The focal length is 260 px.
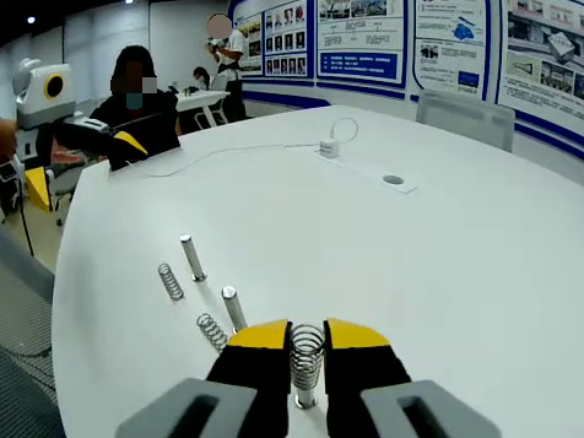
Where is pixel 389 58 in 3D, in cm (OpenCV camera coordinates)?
(87.4, -145.8, 189.8)

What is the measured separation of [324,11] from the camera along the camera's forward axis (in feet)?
7.107

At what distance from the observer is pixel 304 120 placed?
89.9cm

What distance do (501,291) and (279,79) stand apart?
373.7 centimetres

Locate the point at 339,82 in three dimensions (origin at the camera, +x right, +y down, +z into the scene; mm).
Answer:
(503, -1486, 2510)

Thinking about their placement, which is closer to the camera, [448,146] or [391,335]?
[391,335]

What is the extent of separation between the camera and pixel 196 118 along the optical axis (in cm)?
217.4

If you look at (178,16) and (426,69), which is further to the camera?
(178,16)

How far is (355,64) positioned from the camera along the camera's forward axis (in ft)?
7.326

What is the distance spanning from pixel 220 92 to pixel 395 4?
184.9cm

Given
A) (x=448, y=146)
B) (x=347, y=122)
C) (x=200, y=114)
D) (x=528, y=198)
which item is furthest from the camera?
(x=200, y=114)

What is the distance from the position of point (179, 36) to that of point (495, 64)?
478.2 centimetres

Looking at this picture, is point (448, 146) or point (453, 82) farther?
point (453, 82)

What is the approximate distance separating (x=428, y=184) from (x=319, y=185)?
0.216 metres

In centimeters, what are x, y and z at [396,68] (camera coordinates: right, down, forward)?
(93.1, -135.0, 189.3)

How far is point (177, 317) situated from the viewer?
0.754ft

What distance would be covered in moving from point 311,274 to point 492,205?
0.371m

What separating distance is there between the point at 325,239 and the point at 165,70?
4878mm

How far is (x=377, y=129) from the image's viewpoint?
2.597 feet

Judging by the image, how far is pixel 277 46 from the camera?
3.006m

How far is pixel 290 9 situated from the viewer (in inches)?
99.12

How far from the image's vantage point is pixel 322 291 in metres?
0.258

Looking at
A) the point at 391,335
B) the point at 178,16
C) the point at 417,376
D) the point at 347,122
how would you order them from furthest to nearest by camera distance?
1. the point at 178,16
2. the point at 347,122
3. the point at 391,335
4. the point at 417,376
